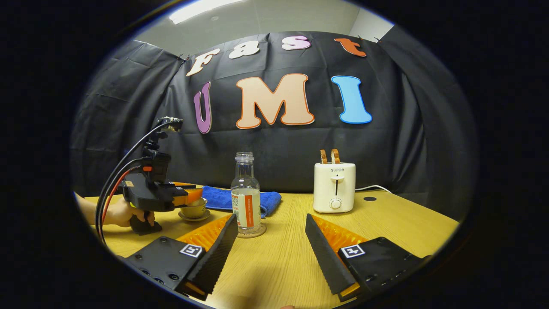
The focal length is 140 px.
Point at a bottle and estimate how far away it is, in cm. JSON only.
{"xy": [245, 185], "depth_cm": 26.3}
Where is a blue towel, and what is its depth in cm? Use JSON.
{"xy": [218, 195], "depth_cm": 46.4}
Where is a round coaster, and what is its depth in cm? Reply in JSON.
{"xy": [206, 211], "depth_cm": 33.4}
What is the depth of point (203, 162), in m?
0.714
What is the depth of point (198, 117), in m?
0.690
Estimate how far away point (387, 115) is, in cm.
47.1
